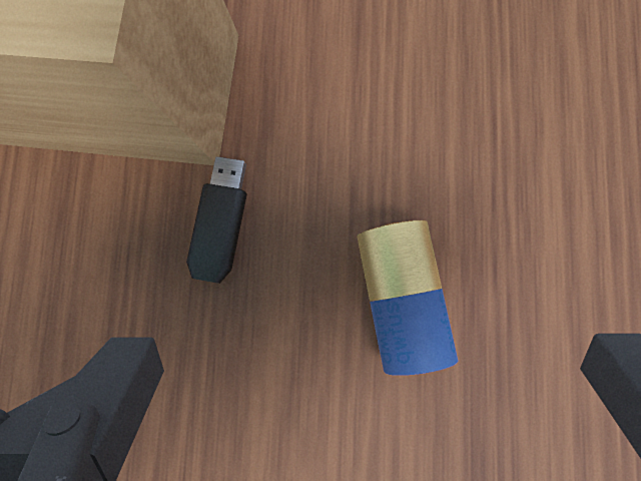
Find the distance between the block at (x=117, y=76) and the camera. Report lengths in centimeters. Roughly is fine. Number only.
10
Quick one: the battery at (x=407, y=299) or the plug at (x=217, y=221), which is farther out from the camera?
plug
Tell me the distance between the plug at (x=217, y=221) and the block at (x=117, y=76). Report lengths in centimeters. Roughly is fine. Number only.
7
